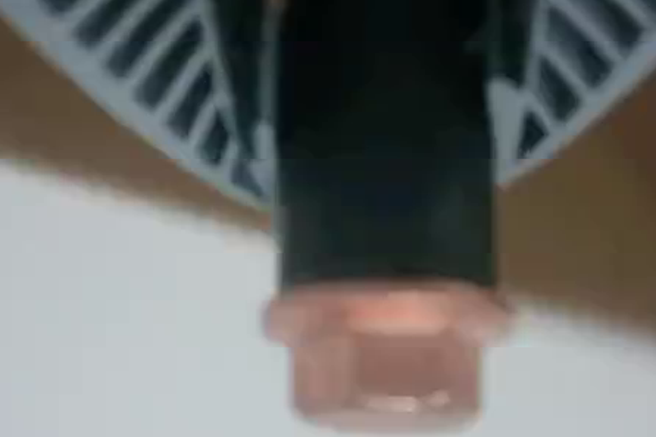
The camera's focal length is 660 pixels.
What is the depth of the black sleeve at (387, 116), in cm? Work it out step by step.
Real size: about 4.0 cm
Edge pixels: (277, 116), (489, 116)
Apparent size = 489 - 277 = 212 px
Distance = focal length * real size / apparent size = 660 * 4.0 / 212 = 12.5 cm
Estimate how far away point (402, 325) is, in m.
0.11
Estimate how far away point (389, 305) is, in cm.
11.1
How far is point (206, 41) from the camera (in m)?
0.11
